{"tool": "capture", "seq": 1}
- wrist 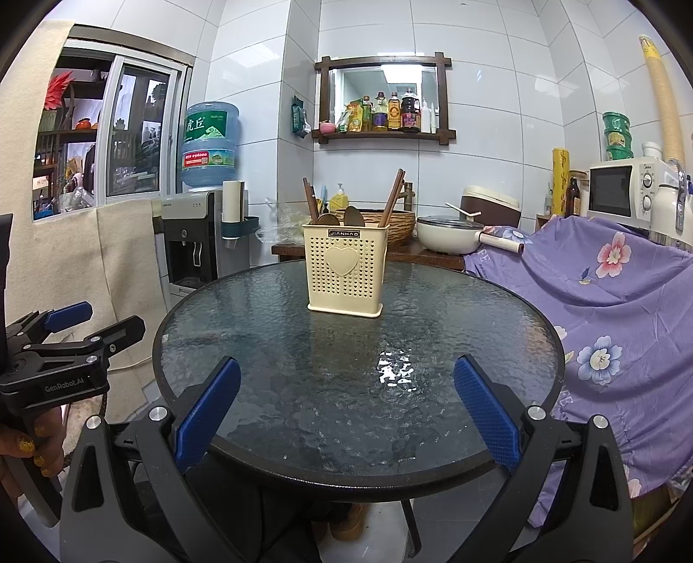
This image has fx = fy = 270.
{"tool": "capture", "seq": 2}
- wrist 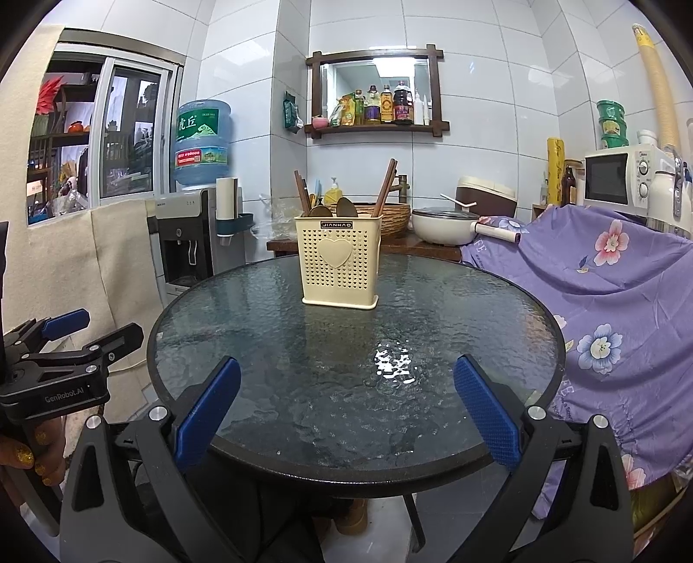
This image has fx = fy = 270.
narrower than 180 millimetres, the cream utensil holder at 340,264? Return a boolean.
true
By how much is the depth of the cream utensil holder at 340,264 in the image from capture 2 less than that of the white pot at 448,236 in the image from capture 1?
477 millimetres
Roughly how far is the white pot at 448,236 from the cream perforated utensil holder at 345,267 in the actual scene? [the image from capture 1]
621 millimetres
